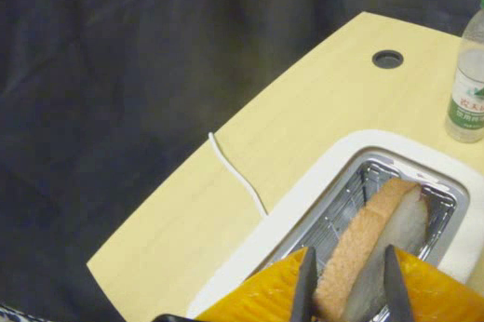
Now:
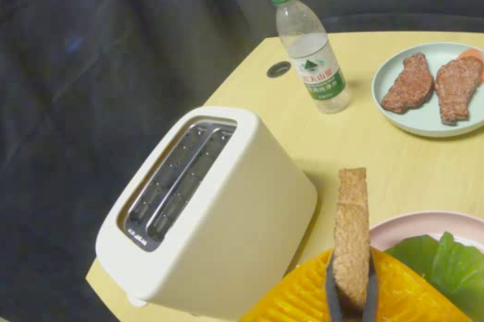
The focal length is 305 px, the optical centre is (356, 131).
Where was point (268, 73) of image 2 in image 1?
[373, 60]
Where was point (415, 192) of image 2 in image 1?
out of view
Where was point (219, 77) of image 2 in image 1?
[301, 42]
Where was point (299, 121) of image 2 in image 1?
[423, 139]
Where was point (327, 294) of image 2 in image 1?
on the gripper
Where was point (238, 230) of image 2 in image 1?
out of view
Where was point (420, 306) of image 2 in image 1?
on the gripper
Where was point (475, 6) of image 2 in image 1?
out of view
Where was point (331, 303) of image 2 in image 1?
on the gripper
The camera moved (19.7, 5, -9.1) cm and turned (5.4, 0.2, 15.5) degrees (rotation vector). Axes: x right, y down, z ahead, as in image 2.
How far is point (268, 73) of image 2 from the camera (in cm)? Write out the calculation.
In image 1: (373, 60)
Lens distortion: too large to triangulate
Depth by eye ≈ 66.6 cm
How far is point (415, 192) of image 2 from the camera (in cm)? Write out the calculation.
In image 1: out of view, so can't triangulate
Depth by eye ≈ 37.0 cm
